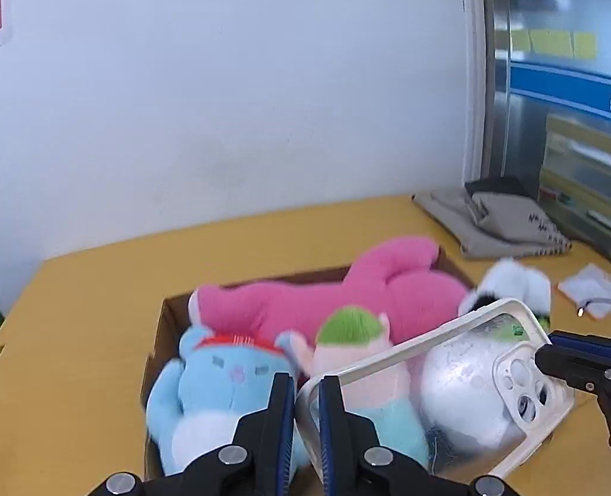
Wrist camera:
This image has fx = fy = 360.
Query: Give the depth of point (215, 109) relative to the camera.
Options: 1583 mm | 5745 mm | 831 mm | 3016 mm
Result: 831 mm
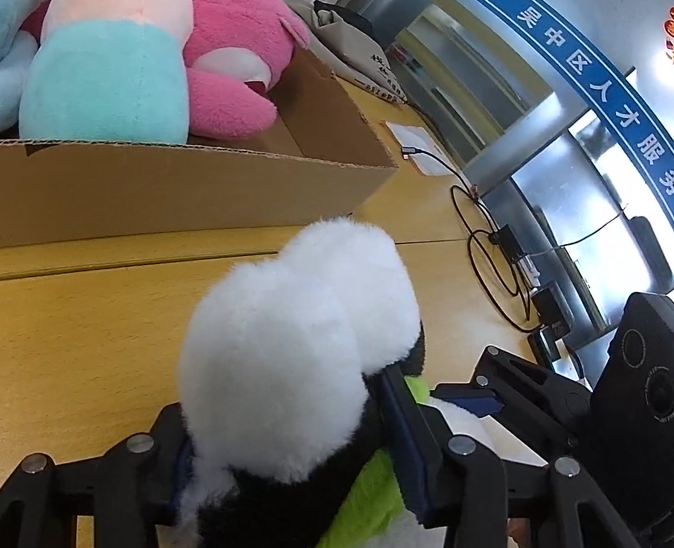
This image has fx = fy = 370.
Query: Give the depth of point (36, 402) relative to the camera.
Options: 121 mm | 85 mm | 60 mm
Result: 121 mm
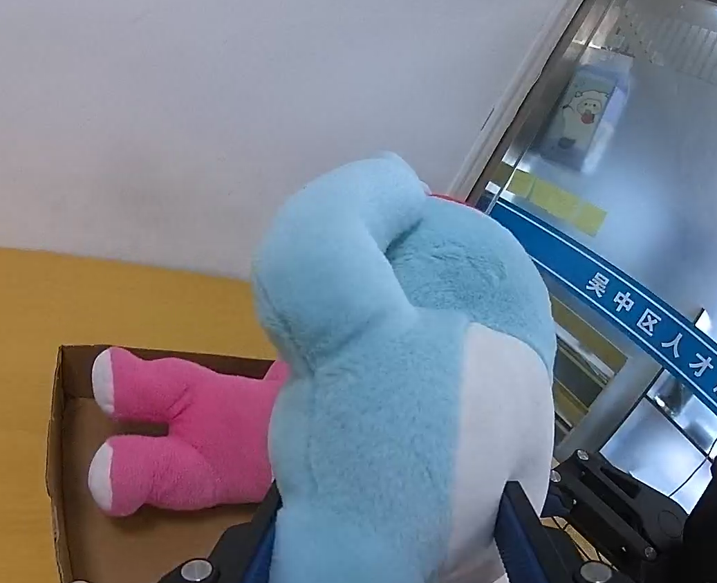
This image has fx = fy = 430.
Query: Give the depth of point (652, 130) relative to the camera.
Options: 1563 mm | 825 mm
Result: 825 mm
